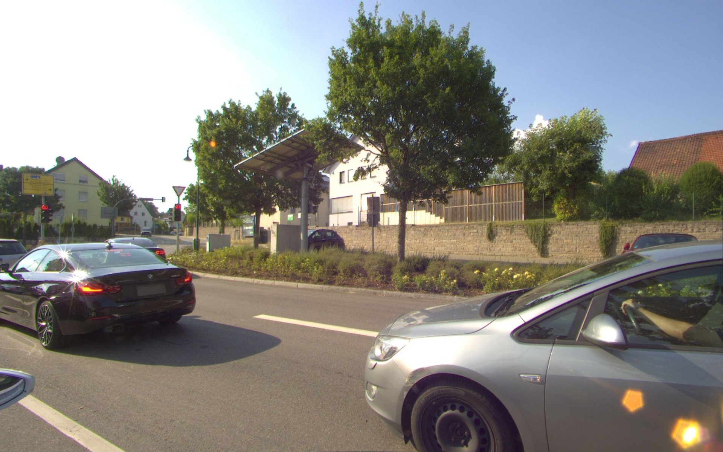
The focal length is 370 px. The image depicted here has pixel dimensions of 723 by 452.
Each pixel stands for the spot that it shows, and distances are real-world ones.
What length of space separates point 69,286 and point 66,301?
21cm

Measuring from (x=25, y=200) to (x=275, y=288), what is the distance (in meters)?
46.8

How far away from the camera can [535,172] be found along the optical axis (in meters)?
20.7

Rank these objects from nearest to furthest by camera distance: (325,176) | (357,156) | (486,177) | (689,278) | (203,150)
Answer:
(689,278), (486,177), (357,156), (203,150), (325,176)

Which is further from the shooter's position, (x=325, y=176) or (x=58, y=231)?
(x=58, y=231)

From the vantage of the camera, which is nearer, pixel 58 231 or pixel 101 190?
pixel 58 231

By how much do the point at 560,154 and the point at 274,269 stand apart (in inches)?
609

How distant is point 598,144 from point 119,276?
79.4 ft

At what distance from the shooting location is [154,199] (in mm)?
52065

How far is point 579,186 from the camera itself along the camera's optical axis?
2180cm

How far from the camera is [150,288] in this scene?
531cm

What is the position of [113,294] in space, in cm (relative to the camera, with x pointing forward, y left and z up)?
(490, 330, -78)

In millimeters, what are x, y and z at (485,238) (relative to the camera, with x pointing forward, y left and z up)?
(23816, -7951, -381)

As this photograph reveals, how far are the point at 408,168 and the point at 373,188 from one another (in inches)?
1111

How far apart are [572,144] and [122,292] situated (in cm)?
2229

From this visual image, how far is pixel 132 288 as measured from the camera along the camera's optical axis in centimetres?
512

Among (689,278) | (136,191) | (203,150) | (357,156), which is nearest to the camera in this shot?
(689,278)

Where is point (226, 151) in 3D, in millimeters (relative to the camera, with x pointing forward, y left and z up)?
(16670, 6133, 3521)

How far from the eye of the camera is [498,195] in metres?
25.6

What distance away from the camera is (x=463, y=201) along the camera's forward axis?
90.8 ft

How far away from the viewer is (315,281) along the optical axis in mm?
10787

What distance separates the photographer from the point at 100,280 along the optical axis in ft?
15.9
